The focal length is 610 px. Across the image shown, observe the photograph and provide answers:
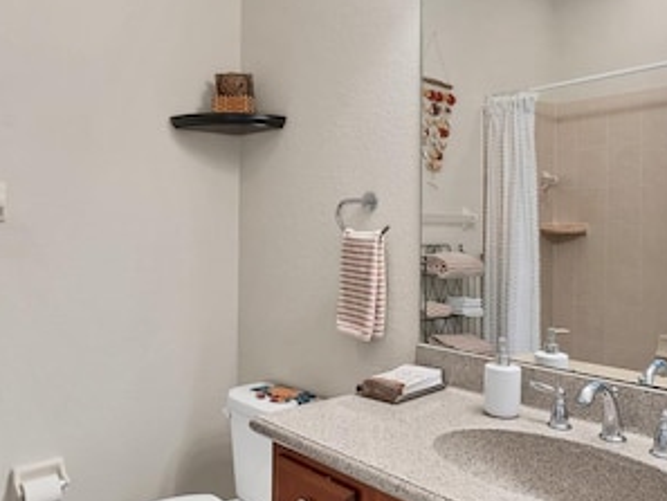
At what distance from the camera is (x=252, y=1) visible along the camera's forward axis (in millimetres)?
2219

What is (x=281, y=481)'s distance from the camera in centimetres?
129

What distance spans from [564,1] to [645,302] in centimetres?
69

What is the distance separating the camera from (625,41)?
1299mm

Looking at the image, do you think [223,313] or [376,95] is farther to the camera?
[223,313]

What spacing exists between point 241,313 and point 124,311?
45cm

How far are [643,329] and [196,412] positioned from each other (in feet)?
5.02

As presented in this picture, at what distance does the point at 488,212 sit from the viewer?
156 cm

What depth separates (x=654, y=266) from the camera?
1268 mm

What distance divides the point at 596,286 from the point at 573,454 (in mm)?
374

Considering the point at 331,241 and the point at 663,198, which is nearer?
the point at 663,198

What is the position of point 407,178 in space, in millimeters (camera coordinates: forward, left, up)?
(1704, -205, 202)

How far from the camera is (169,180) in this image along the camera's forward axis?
6.94 feet

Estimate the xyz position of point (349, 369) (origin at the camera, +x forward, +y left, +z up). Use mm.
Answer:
(1879, -46, -360)

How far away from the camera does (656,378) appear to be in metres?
1.23

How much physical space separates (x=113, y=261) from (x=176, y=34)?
2.68ft

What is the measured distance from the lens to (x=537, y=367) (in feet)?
4.65

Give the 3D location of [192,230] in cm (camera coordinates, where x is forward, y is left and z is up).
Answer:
(219, 51, 8)

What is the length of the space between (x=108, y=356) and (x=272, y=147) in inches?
35.1

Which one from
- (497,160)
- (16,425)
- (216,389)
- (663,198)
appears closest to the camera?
(663,198)

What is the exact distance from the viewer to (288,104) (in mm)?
2070

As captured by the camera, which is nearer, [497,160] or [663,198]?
[663,198]

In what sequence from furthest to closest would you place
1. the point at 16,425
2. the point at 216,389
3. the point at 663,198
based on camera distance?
1. the point at 216,389
2. the point at 16,425
3. the point at 663,198
